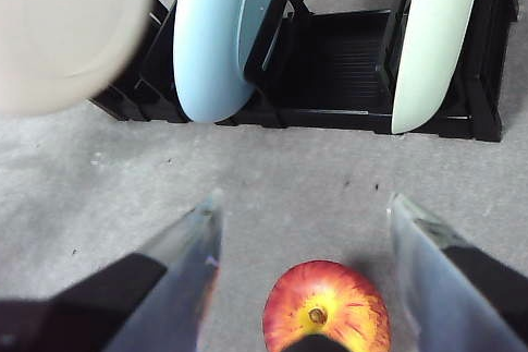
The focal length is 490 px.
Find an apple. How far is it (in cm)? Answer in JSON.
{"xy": [324, 299], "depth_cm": 27.5}
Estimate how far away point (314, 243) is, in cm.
36.5
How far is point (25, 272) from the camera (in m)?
0.487
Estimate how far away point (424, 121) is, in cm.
29.0
